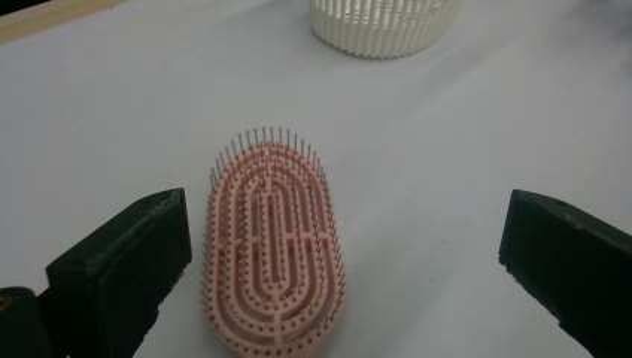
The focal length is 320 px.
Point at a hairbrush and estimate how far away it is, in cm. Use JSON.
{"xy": [275, 270], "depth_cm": 17.2}
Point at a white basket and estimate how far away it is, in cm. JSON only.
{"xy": [377, 29], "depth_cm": 25.5}
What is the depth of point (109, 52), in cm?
28.0
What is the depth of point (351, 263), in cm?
18.8
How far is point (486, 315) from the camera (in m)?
0.174
